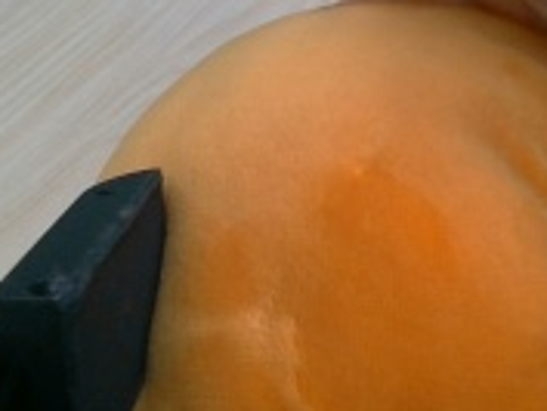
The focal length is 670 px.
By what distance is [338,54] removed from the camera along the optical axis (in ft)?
0.323

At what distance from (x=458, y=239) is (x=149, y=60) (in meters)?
0.203

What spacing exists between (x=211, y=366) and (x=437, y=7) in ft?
0.210

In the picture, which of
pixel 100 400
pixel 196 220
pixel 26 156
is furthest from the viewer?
pixel 26 156

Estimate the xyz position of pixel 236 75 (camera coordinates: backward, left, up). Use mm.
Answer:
(-102, 5, 20)

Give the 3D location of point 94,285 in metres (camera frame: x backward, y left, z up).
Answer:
(-0.071, 0.018, -0.008)

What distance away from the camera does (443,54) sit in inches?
3.77

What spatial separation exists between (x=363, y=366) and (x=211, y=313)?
0.021 metres

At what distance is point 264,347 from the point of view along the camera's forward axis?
8.5 centimetres

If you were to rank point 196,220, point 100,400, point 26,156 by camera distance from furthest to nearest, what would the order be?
point 26,156
point 196,220
point 100,400

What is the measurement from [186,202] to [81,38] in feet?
0.666

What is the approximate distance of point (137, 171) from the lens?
9.6cm

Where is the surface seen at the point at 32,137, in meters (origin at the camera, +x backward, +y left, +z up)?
(-0.241, 0.084, 0.024)

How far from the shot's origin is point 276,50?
102 mm

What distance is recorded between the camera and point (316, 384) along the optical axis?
8.2cm

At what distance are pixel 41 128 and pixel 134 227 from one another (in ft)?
0.578

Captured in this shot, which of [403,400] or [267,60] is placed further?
[267,60]

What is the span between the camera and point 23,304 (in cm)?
6.6

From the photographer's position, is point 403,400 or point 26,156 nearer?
point 403,400

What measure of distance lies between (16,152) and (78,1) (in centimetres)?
9.1

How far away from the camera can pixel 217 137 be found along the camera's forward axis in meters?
0.098

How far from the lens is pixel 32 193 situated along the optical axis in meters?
0.224

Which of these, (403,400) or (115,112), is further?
(115,112)
